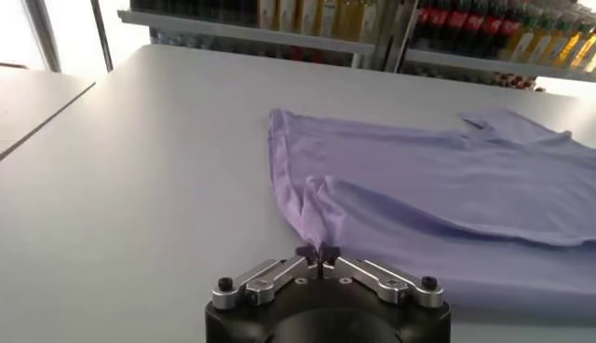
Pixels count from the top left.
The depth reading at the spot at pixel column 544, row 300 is 247 mm.
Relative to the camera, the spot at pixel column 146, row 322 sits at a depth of 204 mm.
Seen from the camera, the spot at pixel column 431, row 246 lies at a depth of 279 mm.
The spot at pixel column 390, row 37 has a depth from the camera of 1039 mm.
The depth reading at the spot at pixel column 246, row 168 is 346 mm.
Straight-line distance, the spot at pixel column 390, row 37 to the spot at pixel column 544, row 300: 983 mm.
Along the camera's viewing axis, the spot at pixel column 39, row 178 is 289 mm out.
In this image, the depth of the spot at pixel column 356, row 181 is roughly 345 mm.
